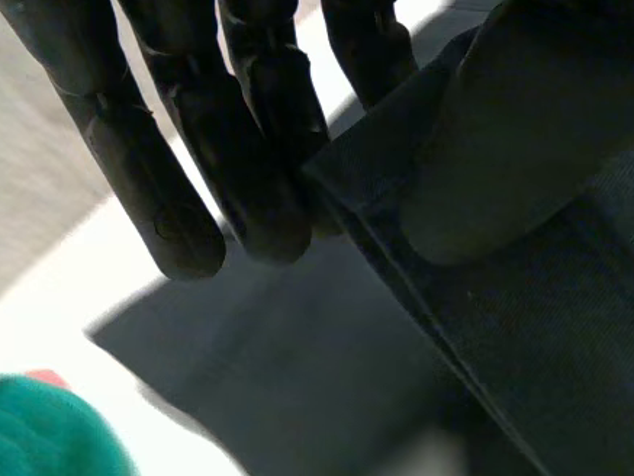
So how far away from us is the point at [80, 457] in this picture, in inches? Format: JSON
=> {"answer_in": 13.1}
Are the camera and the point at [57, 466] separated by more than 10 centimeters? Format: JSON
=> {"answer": true}
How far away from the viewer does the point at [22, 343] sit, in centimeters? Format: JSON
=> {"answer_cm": 54.0}
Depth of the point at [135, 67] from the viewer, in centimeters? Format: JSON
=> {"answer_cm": 71.9}
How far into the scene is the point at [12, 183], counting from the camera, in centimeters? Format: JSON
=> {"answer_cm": 66.0}
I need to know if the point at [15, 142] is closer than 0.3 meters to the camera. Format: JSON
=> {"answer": false}
